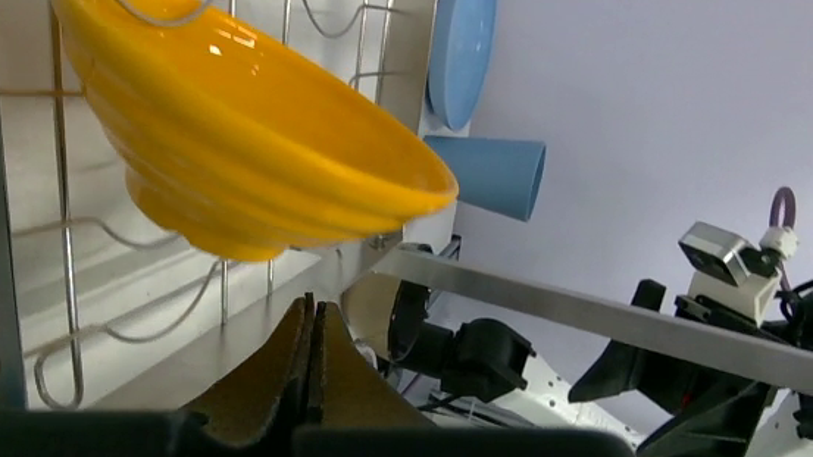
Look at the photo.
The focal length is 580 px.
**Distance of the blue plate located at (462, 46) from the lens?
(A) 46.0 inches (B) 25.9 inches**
(B) 25.9 inches

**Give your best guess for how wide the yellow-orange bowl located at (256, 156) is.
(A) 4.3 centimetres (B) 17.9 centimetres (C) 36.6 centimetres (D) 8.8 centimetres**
(D) 8.8 centimetres

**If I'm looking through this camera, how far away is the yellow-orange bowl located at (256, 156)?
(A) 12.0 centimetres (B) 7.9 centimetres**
(A) 12.0 centimetres

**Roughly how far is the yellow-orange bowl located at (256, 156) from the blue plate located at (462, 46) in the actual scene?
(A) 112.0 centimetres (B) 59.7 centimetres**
(B) 59.7 centimetres

